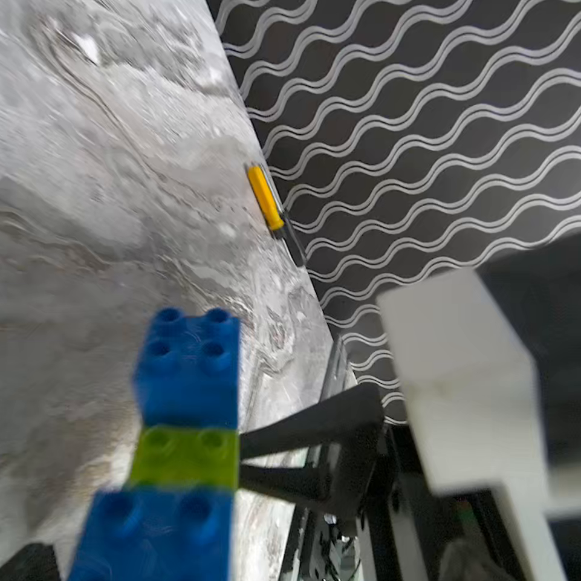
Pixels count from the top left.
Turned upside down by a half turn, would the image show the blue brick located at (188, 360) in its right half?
Yes
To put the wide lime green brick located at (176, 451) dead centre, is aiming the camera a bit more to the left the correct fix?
Yes
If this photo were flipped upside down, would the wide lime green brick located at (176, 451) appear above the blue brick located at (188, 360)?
Yes
